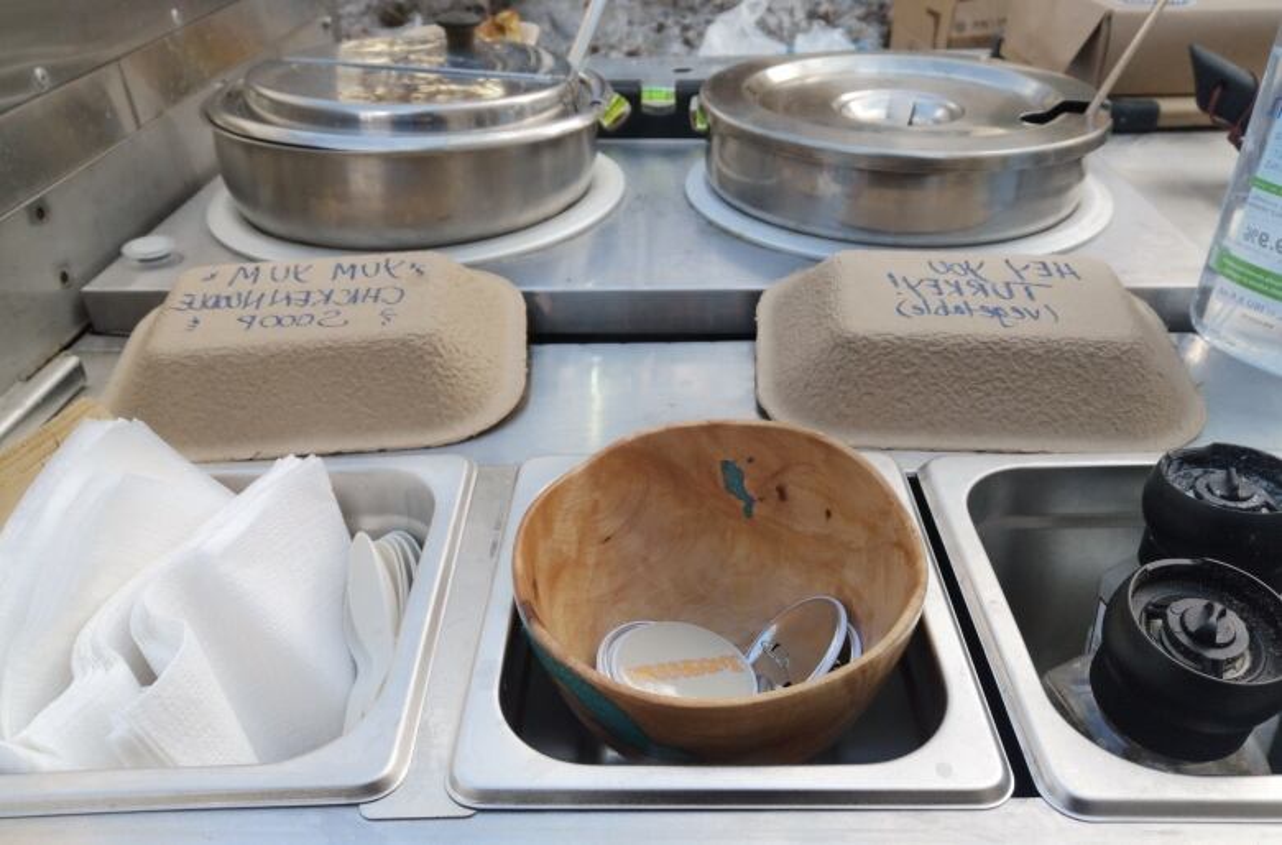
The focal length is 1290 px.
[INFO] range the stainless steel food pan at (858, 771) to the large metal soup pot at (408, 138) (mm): 401
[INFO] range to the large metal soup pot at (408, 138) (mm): 654
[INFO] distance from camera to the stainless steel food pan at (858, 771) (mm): 406
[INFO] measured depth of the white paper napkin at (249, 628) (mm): 439
